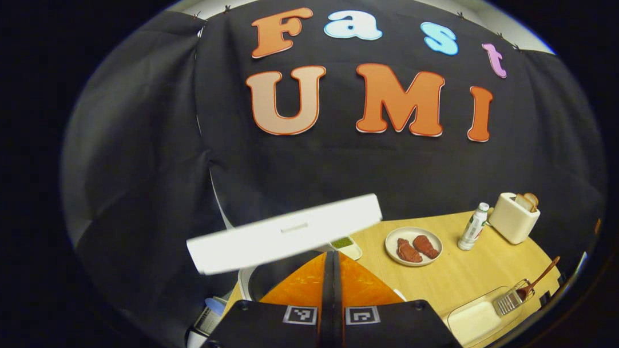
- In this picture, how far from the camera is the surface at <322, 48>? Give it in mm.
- roughly 554 mm
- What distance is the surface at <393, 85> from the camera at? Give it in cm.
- roughly 55.9 cm
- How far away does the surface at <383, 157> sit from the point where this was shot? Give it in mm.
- roughly 682 mm
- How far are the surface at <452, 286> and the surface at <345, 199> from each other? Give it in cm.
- roughly 58.9 cm
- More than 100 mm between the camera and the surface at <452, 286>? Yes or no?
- yes
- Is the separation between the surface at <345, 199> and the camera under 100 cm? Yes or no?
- yes
